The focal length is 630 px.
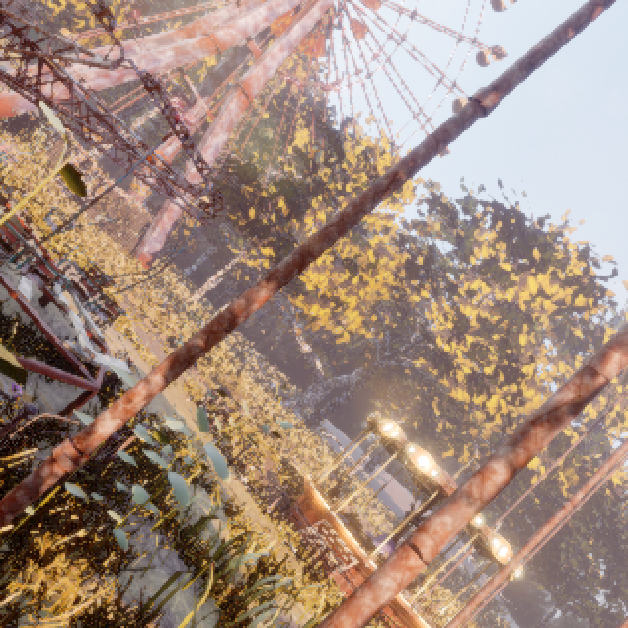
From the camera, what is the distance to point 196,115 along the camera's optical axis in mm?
51183

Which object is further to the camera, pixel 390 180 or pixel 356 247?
pixel 356 247

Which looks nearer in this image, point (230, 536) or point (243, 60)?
point (230, 536)

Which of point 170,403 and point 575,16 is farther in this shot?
point 170,403

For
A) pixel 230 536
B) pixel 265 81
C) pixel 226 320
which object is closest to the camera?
pixel 226 320

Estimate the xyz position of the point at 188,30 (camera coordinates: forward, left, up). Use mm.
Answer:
(49291, 9881, 22657)

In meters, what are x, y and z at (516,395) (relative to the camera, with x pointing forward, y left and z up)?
(53.62, -17.27, -6.75)

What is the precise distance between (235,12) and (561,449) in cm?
5354

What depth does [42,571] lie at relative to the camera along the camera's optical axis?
644 cm

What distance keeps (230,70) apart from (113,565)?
4982 centimetres

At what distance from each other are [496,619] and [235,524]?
208 feet

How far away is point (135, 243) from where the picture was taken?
50407 millimetres

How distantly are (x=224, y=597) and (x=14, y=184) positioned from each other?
20.5 meters

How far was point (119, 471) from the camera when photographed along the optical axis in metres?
10.6

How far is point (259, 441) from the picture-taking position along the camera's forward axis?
1103 inches

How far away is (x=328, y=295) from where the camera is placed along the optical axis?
136 feet

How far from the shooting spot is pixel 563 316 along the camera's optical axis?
2233 inches

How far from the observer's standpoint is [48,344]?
12.8 m

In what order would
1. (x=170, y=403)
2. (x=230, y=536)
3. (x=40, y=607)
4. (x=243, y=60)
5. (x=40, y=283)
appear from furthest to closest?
(x=243, y=60) → (x=170, y=403) → (x=230, y=536) → (x=40, y=283) → (x=40, y=607)

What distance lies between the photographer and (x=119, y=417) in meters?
4.40

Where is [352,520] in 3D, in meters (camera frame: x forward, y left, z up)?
(25.88, -1.60, -8.20)

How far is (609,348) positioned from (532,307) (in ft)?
188

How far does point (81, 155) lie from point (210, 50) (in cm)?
1195
